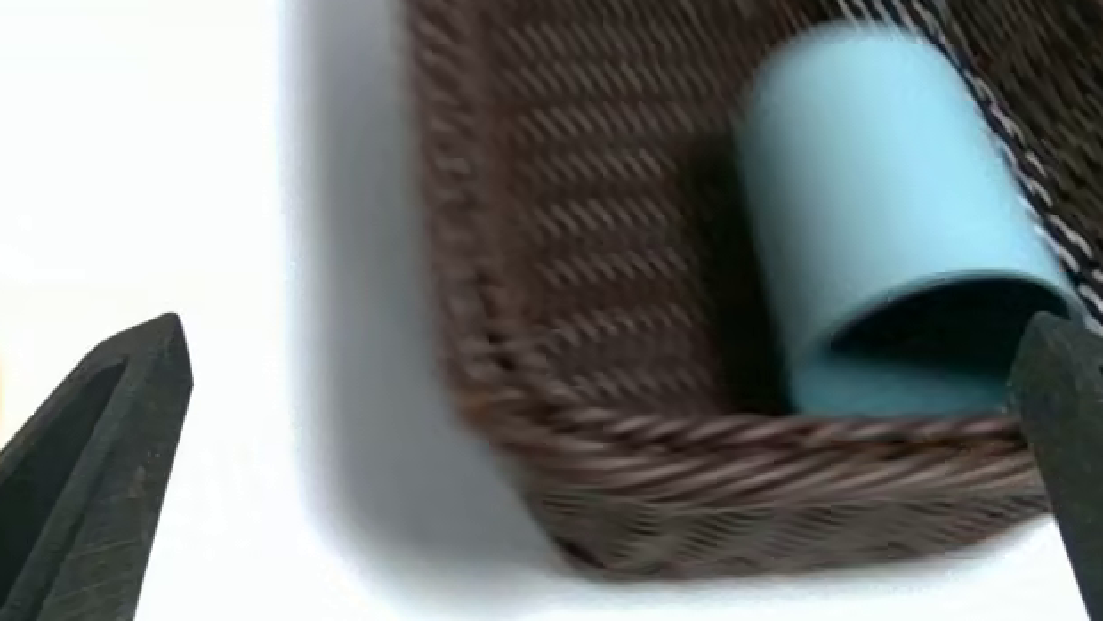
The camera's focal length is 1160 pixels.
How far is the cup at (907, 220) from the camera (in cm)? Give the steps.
True size ~ 7.6 cm
Opposite edges: (767, 299), (1008, 165)
Apparent size = sqrt((1008 - 767)**2 + (299 - 165)**2) = 276 px
Depth = focal length * true size / apparent size = 1160 * 7.6 / 276 = 31.9 cm
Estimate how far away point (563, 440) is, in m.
0.214
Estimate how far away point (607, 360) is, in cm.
35.0
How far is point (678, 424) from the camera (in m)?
0.217
